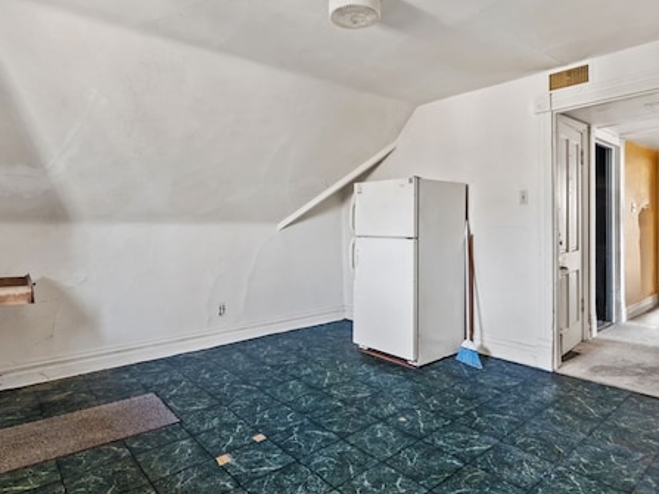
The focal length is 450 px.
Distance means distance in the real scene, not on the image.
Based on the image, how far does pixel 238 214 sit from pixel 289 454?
2585 millimetres

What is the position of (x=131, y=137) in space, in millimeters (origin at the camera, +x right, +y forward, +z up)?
(-1397, 3289, 782)

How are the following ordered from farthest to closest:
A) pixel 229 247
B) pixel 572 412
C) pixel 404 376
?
pixel 229 247 → pixel 404 376 → pixel 572 412

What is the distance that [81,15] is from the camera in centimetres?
250

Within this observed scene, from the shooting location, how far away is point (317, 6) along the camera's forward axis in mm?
2381

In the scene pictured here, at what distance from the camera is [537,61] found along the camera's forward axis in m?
3.16

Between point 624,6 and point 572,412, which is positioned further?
point 572,412

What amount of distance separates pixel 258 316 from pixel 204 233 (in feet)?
3.39

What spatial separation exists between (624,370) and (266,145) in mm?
3465

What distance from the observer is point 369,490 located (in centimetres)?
210

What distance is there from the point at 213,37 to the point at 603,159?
456 cm

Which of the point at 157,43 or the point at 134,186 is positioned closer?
the point at 157,43

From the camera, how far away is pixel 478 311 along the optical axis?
4.02m

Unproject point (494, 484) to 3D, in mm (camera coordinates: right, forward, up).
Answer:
(769, 2103, -1096)

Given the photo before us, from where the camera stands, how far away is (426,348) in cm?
376

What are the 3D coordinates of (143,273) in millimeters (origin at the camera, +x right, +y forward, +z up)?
(-1608, 4078, -225)

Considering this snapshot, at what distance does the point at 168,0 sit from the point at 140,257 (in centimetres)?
234

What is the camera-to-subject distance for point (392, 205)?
382 cm

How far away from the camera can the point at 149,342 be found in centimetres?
410

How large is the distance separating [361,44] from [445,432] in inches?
96.6

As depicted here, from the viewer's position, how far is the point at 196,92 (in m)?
3.20

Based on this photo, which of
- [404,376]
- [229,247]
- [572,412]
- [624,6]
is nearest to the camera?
[624,6]
